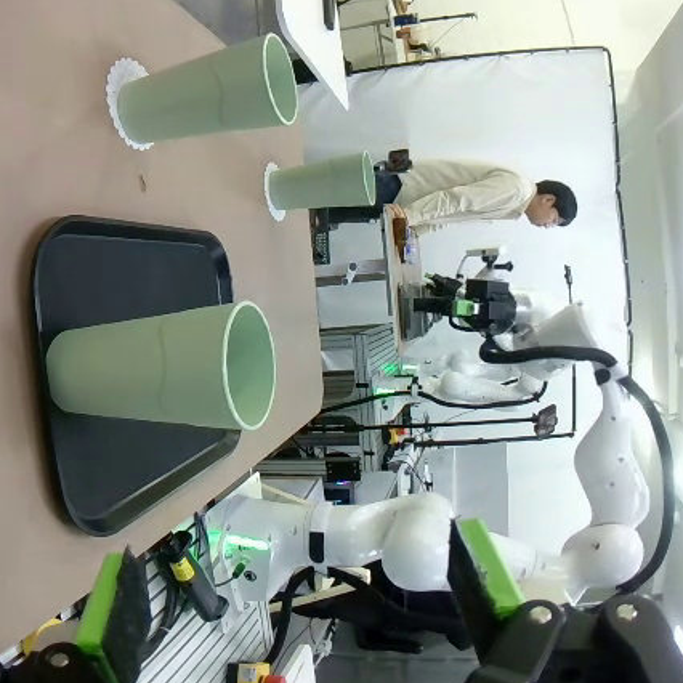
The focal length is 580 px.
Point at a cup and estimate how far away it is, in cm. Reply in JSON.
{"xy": [199, 366], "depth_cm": 35.3}
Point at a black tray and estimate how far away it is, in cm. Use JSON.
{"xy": [103, 271], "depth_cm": 49.4}
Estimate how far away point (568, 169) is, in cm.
302.1
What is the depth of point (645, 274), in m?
3.463
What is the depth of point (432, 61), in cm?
316.2
